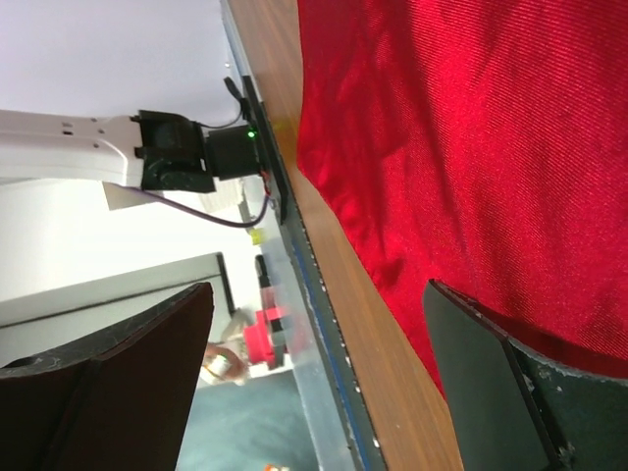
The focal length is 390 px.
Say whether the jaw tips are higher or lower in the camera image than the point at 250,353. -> higher
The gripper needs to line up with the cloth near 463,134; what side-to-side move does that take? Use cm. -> 4.2 cm right
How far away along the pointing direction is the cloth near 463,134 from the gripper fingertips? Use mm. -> 13 mm
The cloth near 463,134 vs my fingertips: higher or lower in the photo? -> higher
